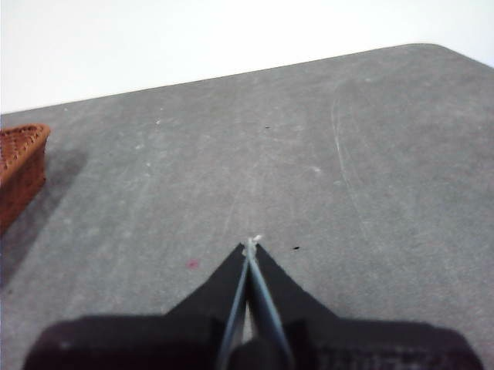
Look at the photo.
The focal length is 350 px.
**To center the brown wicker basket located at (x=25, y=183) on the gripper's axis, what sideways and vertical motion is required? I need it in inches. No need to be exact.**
10 in left, then 3 in down

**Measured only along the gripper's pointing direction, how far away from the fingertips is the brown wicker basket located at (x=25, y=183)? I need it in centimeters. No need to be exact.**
25 cm

